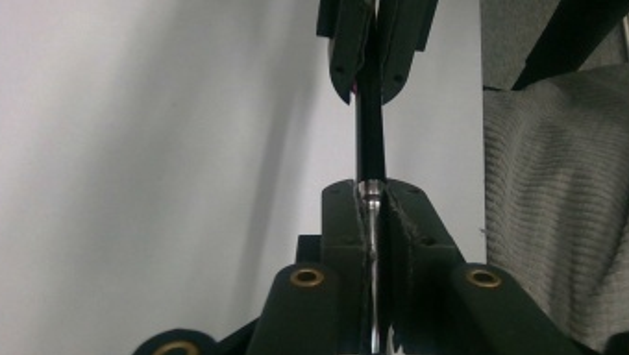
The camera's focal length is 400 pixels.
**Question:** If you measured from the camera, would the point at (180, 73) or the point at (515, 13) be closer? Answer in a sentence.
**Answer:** Of the point at (180, 73) and the point at (515, 13), the one in front from the camera's view is the point at (180, 73).

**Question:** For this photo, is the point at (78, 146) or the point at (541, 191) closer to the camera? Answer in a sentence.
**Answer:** Between the point at (541, 191) and the point at (78, 146), the nearer to the camera turns out to be the point at (78, 146).

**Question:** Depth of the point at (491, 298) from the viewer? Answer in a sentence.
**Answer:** The distance between the lens and the point at (491, 298) is 63 mm.

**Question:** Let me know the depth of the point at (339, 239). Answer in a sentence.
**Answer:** In this image, the depth of the point at (339, 239) is roughly 80 mm.

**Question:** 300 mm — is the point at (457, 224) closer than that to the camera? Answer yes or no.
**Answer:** yes

